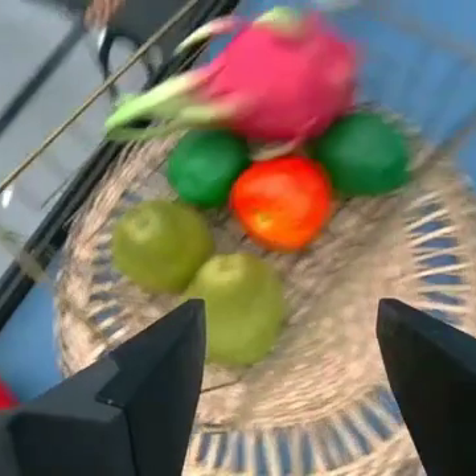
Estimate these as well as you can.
Q: How much is the width of the orange-red round fruit?
A: About 0.074 m, judging by the image.
Q: If I'm looking through this camera, how far away is the orange-red round fruit?
A: 0.316 m.
